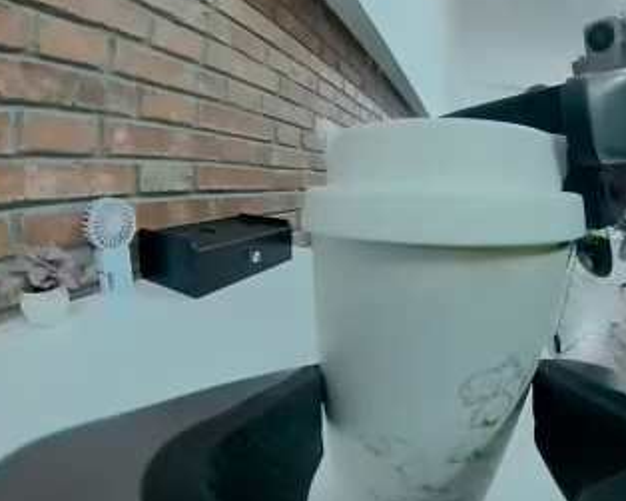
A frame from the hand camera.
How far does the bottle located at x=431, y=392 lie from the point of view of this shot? 59 mm
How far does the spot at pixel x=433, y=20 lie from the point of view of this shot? 1565 mm
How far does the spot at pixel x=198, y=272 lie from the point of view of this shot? 440 mm
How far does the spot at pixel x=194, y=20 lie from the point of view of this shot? 469 mm
